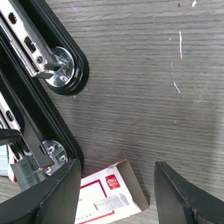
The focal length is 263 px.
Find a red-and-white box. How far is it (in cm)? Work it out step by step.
Location: (107, 199)
Opposite edges: (94, 173), (112, 222)
Size in the image = sqrt((112 - 94)**2 + (222 - 173)**2) = 52 px
Real size ~ 3.6 cm
Depth = focal length * real size / size in the image = 263 * 3.6 / 52 = 18.2 cm
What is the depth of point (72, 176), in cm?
12.7
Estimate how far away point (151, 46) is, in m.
0.17
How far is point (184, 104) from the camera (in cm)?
17.0
